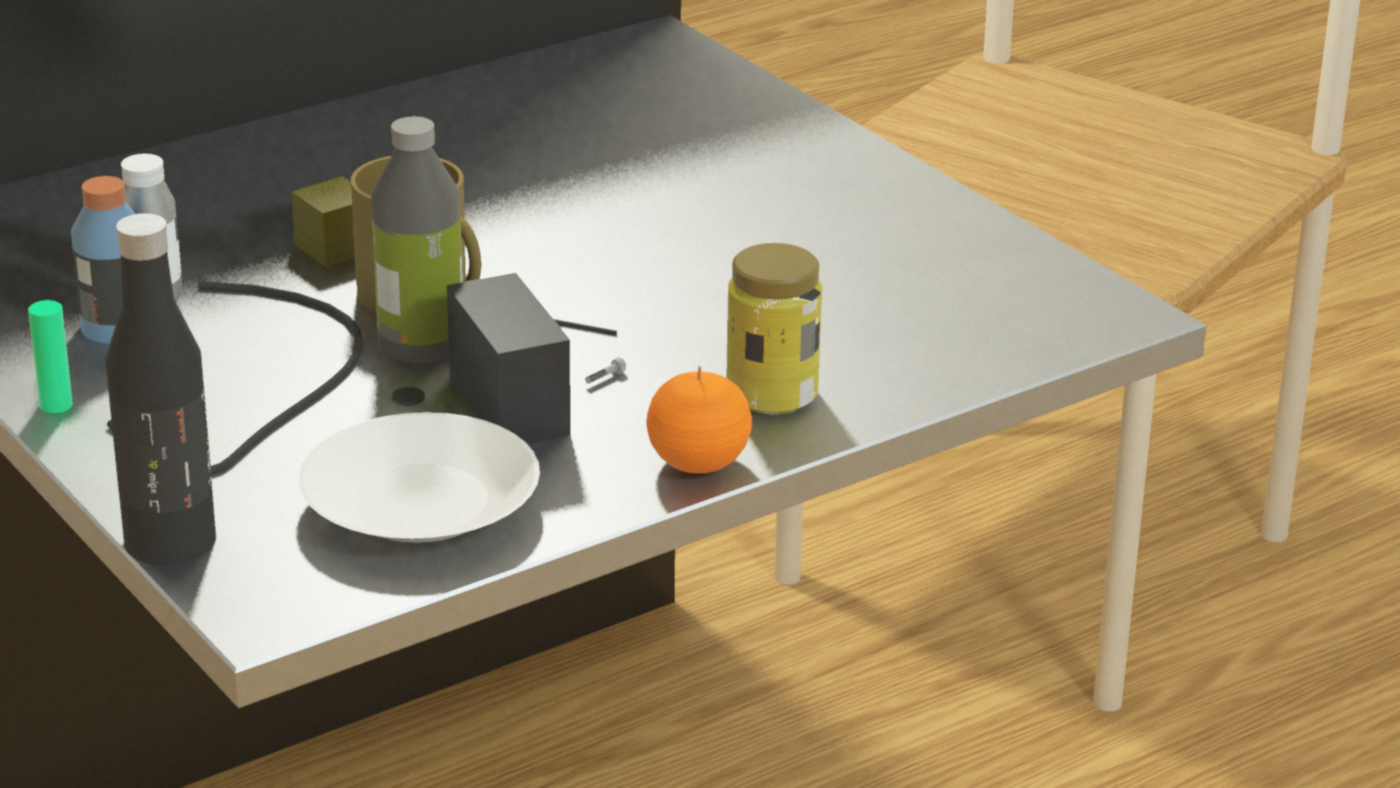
**Out of point (983, 105) and the bolt at (615, 367), which is closer in?**
The closer one is the bolt at (615, 367).

**What depth would a depth sensor at the camera report for point (144, 491)?**
1.86 m.

**Work out how far the bolt at (615, 367) is from the bottle at (158, 408).**
About 0.39 m, straight-line.

**distance camera the bottle at (158, 408)**
Roughly 1.83 m from the viewpoint.

